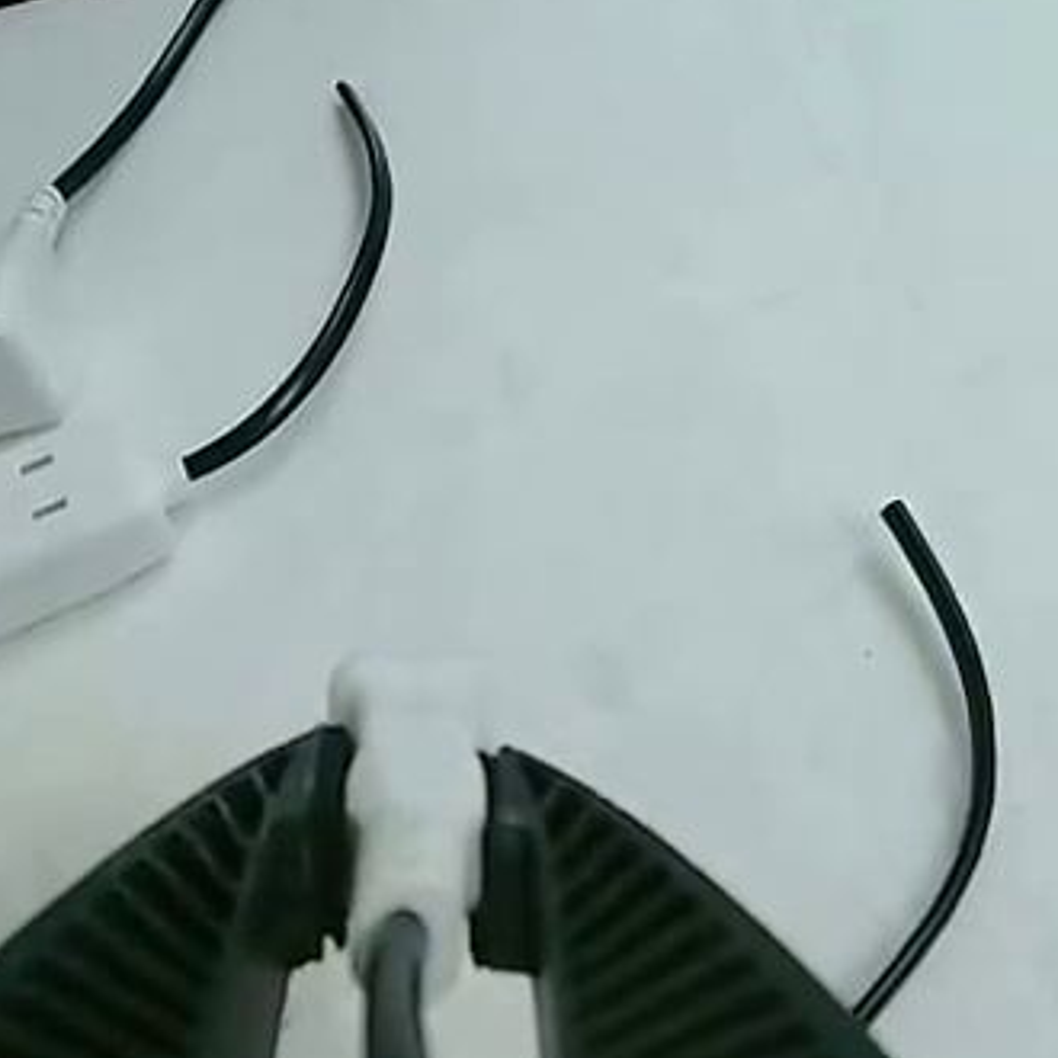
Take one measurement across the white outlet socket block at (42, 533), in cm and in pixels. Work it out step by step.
True span ≈ 3.2 cm
Edge pixels: (7, 450), (73, 604)
Span in the image = √((73 − 7)² + (604 − 450)²) = 168 px
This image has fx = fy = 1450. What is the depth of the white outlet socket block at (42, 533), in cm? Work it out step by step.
Distance = focal length × true span / span in the image = 1450 × 3.2 / 168 = 27.6 cm
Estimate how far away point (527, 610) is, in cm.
26.3
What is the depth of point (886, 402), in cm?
27.0
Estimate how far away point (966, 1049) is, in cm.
21.0
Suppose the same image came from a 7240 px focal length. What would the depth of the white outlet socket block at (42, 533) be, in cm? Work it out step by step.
Distance = focal length × true span / span in the image = 7240 × 3.2 / 168 = 137.9 cm
